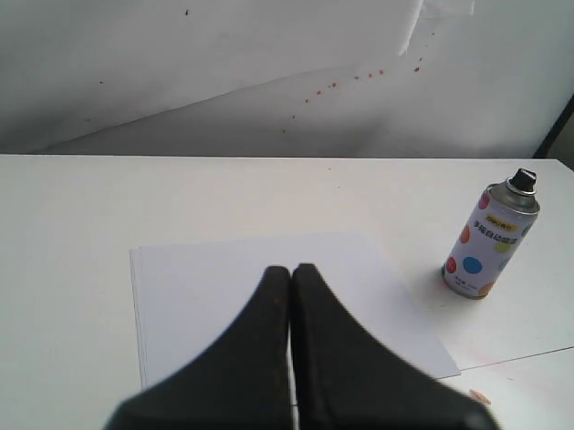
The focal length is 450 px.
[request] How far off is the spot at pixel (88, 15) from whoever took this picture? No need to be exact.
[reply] About 57 cm from the camera.
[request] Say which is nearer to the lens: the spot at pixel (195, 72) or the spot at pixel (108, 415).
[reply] Pretty sure it's the spot at pixel (108, 415).
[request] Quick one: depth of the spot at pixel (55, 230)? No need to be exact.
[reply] The spot at pixel (55, 230) sits about 49 cm away.
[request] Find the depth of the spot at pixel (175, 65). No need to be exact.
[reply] Around 65 cm.
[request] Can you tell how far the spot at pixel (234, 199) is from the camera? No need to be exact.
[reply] The camera is 61 cm from the spot at pixel (234, 199).
